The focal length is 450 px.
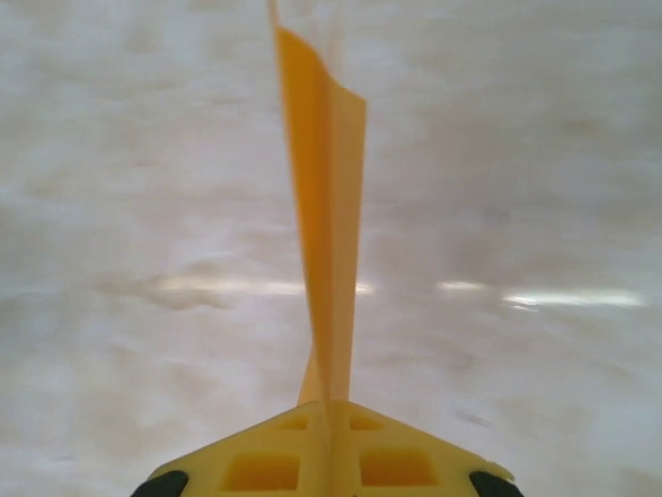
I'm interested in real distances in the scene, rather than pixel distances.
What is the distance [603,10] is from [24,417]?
1.242ft

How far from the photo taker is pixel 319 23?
236mm

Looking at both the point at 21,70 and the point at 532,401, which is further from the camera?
the point at 21,70

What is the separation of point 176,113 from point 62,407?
178 mm

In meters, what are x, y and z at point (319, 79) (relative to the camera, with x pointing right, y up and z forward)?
(-0.006, 0.089, 0.236)

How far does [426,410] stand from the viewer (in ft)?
0.723

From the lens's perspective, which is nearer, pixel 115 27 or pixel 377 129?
pixel 377 129

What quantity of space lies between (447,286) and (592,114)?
109mm

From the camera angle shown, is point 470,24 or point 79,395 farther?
point 79,395

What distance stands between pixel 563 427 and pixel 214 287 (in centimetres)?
18.8

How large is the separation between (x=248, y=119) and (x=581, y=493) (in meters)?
0.250

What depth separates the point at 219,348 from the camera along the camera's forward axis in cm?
23.6

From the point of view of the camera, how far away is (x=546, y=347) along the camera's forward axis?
21.4cm

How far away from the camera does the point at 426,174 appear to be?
8.86 inches

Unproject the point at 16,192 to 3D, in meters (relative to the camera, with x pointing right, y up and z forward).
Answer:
(-0.185, 0.033, 0.257)

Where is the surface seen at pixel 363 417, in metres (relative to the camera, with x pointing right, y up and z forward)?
(0.006, -0.031, 0.081)

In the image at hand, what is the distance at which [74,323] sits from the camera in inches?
9.79

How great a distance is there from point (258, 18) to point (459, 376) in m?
0.215

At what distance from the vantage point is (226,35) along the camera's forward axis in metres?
0.243

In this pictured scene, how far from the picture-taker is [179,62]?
24.6cm

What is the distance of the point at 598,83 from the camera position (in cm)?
21.6
